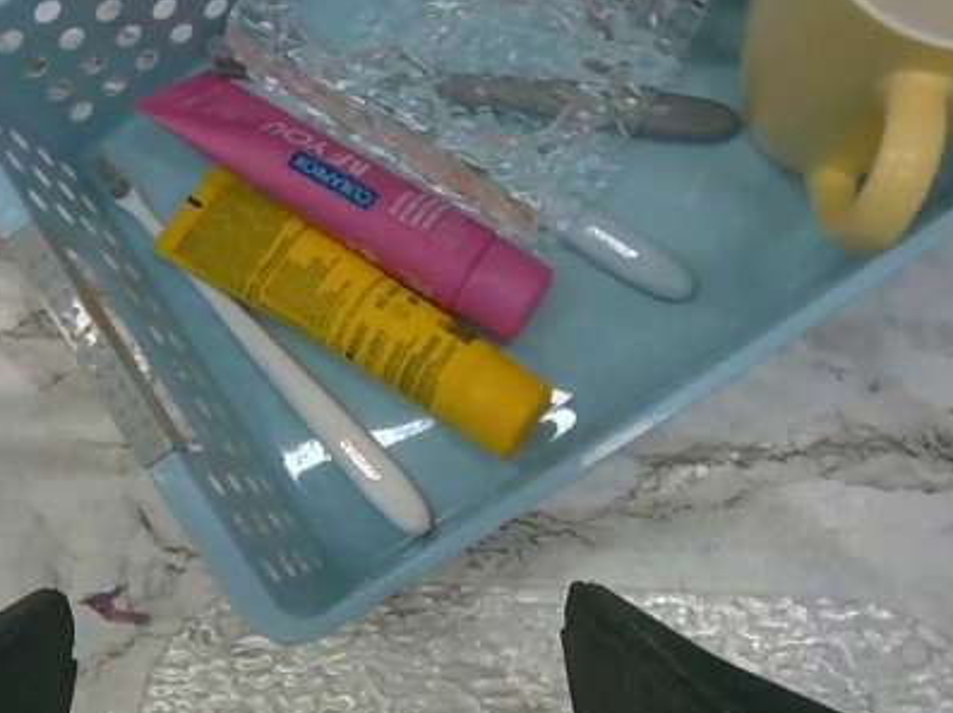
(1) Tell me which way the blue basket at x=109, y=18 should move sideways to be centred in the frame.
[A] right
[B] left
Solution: A
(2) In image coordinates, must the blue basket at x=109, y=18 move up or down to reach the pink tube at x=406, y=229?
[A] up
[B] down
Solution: B
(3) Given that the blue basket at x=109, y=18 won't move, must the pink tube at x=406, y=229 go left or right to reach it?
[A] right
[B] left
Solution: B
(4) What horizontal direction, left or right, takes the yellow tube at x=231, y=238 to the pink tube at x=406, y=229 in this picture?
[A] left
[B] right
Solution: B
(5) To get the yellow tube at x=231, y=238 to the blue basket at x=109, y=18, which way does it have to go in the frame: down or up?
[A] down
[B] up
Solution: B
